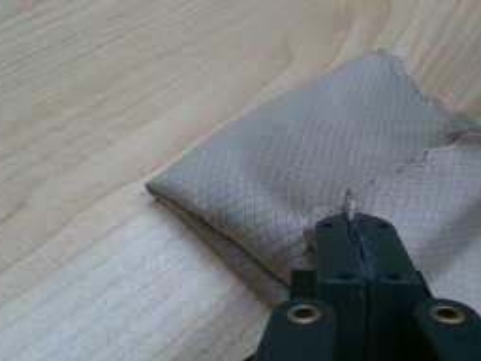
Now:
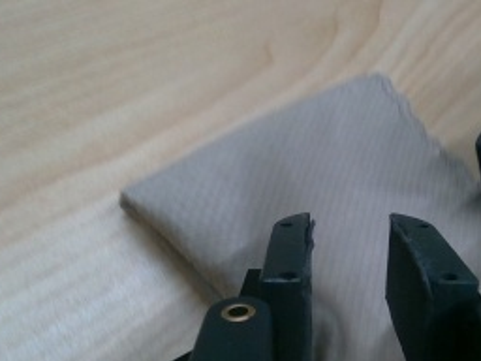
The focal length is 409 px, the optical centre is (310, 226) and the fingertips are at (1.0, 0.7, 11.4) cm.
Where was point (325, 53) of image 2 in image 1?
[343, 45]
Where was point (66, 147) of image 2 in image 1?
[112, 163]
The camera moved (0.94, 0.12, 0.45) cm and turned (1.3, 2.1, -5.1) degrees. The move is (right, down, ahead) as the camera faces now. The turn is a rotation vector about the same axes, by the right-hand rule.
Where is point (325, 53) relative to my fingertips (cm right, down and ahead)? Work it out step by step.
Same point in image 1: (343, 45)
Lens distortion: small
Corrected for the turn = (343, 45) rotated by (-1.3, -2.1, 5.1) degrees = (343, 59)
Parallax in x = 343 - 325 = 18 px
Pixels from centre = 343 - 310 = 33 px
Depth = (focal length · move right - pixels from centre · move ahead) / parallax = (409 · 0.94 - 33 · 0.45) / 18 = (384.46 - 14.85) / 18 = 369.61 / 18 = 20.5 cm
Right of the camera = (x - centre x) · depth / focal length = (325 - 310) · 20.5 / 409 = 0.8 cm
Down from the camera = (y - centre y) · depth / focal length = (53 - 226) · 20.5 / 409 = -8.7 cm
From the fingertips = (right, down, depth) - fingertips = (0.8, -8.7, 20.5) - (1.0, 0.7, 11.4) = (-0.2, -9.4, 9.1) cm
Is that point where the fingertips would close? no
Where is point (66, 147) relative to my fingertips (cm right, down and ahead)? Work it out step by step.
Same point in image 1: (112, 163)
Lens distortion: small
Corrected for the turn = (112, 163) rotated by (-1.3, -2.1, 5.1) degrees = (100, 153)
Parallax in x = 100 - 66 = 34 px
Pixels from centre = 100 - 310 = -210 px
Depth = (focal length · move right - pixels from centre · move ahead) / parallax = (409 · 0.94 - (-210) · 0.45) / 34 = (384.46 - (-94.5)) / 34 = 478.96 / 34 = 14.1 cm
Right of the camera = (x - centre x) · depth / focal length = (66 - 310) · 14.1 / 409 = -8.4 cm
Down from the camera = (y - centre y) · depth / focal length = (147 - 226) · 14.1 / 409 = -2.7 cm
From the fingertips = (right, down, depth) - fingertips = (-8.4, -2.7, 14.1) - (1.0, 0.7, 11.4) = (-9.4, -3.4, 2.7) cm
Is that point where the fingertips would close? no
